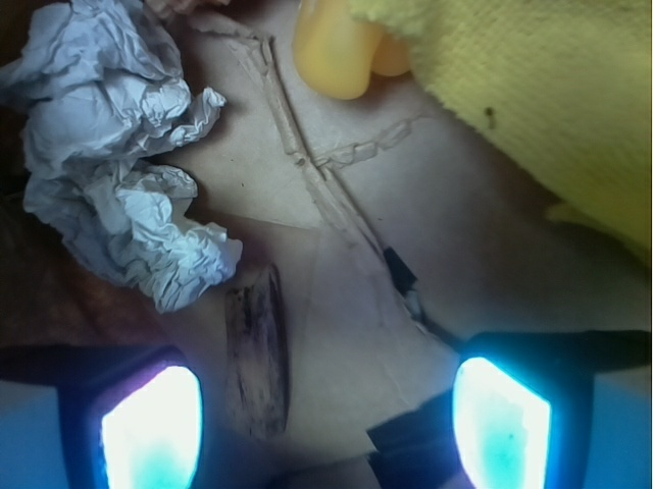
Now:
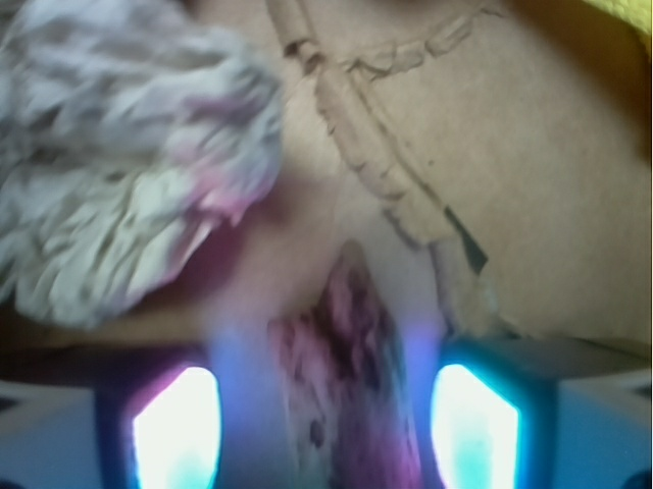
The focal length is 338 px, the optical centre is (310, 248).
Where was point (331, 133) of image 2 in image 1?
[314, 202]
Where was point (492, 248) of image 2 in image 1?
[420, 273]
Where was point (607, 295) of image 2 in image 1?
[501, 306]
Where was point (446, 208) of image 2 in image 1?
[388, 249]
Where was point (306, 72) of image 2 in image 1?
[301, 164]
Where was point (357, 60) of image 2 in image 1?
[330, 158]
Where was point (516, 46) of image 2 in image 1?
[447, 136]
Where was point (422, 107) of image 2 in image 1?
[375, 185]
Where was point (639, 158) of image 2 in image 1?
[542, 215]
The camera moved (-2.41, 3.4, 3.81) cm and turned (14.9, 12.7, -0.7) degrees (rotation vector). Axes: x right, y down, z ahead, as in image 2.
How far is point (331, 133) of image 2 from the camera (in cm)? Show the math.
Same point in image 1: (314, 202)
Lens distortion: small
Without the rotation = (314, 202) rotated by (-14.9, -12.7, 0.7) degrees = (238, 290)
Shift in y = 290 - 133 = 157 px
Pixels from centre = 290 - 248 = 42 px
Depth = (focal length * move down - pixels from centre * move ahead) / shift = (338 * 3.4 - 42 * 3.81) / 157 = (1149.2 - 160.02) / 157 = 989.18 / 157 = 6.3 cm
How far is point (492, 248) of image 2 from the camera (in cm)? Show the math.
Same point in image 1: (420, 273)
Lens distortion: small
Without the rotation = (420, 273) rotated by (-14.9, -12.7, 0.7) degrees = (344, 363)
Shift in x = 344 - 492 = -148 px
Pixels from centre = 344 - 310 = 34 px
Depth = (focal length * move right - pixels from centre * move ahead) / shift = (338 * (-2.41) - 34 * 3.81) / (-148) = (-814.58 - 129.54) / (-148) = -944.12 / (-148) = 6.4 cm
